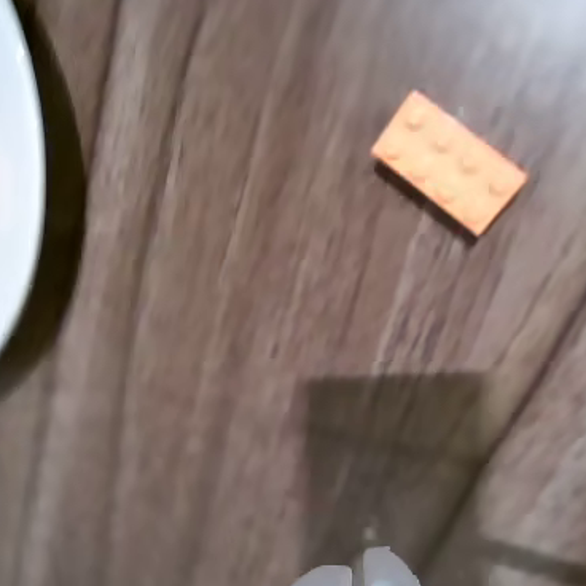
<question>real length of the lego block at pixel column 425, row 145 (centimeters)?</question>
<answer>I'd put the lego block at pixel column 425, row 145 at 3 cm.</answer>
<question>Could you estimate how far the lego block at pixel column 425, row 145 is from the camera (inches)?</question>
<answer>Roughly 5 in from the viewpoint.</answer>
